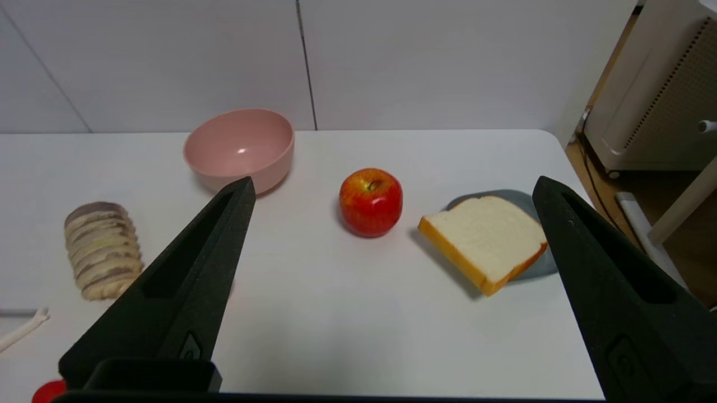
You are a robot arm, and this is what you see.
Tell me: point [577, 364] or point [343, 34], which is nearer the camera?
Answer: point [577, 364]
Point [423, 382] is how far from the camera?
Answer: 34.4 cm
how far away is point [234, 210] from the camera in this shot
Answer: 10.1 cm
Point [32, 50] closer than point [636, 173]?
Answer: yep
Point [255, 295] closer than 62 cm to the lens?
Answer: yep
